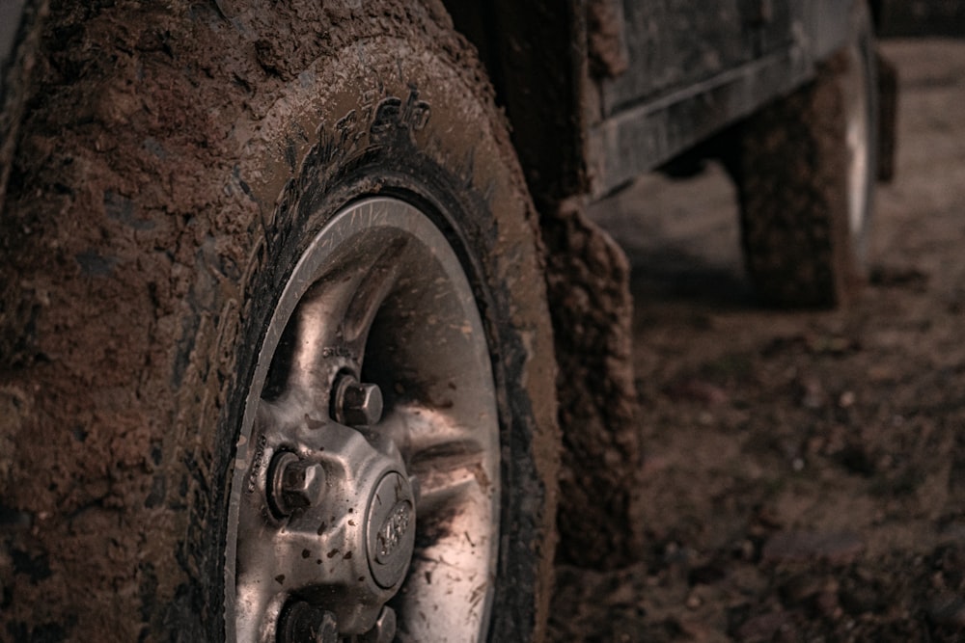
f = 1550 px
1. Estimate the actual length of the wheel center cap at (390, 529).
roughly 70 mm
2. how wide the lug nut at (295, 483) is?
roughly 33 mm
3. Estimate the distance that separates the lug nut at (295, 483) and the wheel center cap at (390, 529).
roughly 88 mm
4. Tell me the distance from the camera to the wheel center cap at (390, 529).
roughly 943 mm
